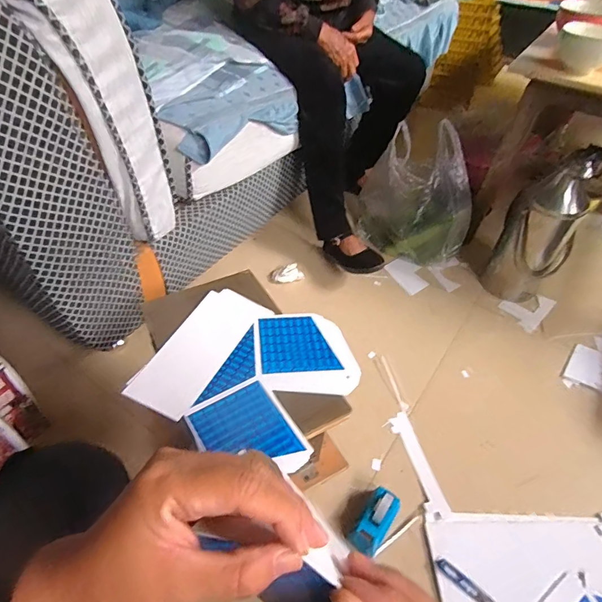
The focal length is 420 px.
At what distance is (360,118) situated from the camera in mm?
1402

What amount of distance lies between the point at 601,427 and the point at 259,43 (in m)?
1.272

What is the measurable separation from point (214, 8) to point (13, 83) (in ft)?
3.199

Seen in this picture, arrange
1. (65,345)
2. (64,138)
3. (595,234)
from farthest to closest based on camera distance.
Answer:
(595,234) → (65,345) → (64,138)

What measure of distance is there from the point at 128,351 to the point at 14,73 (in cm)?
64.1

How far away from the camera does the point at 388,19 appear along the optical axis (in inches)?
58.82

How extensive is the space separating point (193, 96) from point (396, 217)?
0.670m

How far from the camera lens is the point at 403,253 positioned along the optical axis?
130.3cm

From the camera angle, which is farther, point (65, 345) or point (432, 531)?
point (65, 345)

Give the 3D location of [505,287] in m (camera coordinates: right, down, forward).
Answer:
(0.580, -0.038, 1.237)

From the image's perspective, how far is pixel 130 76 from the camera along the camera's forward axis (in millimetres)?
670

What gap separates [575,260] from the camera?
1365 millimetres

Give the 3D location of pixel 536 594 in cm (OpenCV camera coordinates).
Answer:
(39.5, 49.3, 71.8)

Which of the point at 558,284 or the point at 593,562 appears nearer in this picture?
the point at 593,562

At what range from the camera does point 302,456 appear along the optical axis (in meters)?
0.523

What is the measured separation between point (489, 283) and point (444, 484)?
0.643 meters

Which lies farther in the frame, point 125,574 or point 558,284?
point 558,284

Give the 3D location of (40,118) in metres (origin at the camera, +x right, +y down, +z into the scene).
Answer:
(-0.364, -0.254, 0.580)

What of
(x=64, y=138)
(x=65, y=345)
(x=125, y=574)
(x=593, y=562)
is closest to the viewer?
(x=125, y=574)

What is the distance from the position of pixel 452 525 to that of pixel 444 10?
179.8 cm

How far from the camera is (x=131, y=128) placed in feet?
2.337

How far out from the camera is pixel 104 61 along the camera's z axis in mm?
622

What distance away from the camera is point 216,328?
2.135 ft
